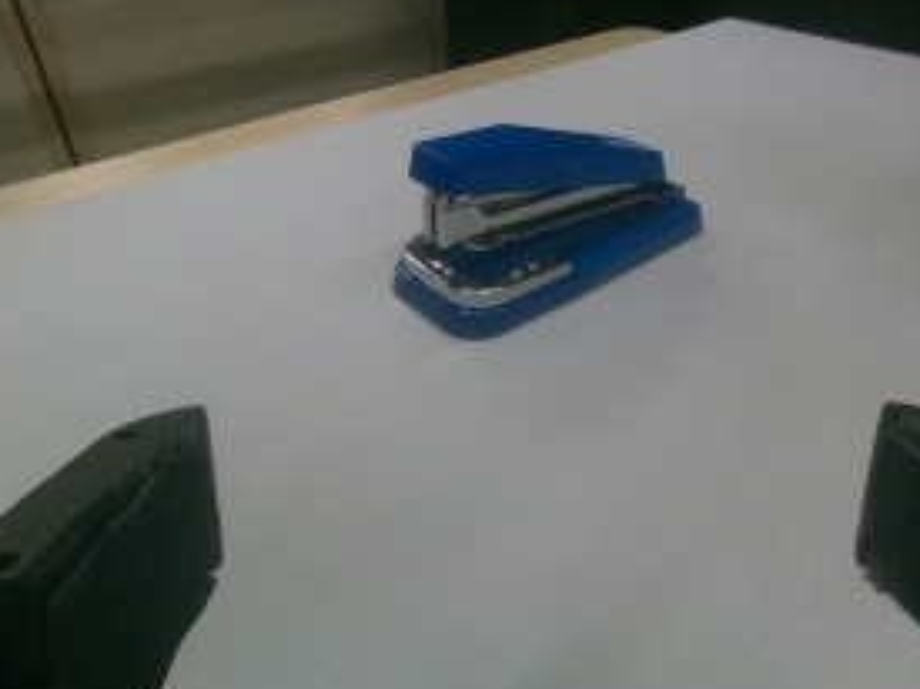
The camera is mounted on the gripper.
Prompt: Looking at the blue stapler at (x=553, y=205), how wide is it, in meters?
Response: 0.068 m

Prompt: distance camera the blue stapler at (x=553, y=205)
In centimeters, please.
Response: The depth is 27.5 cm.

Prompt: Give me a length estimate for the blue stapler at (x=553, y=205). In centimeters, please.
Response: Maybe 10.8 cm.

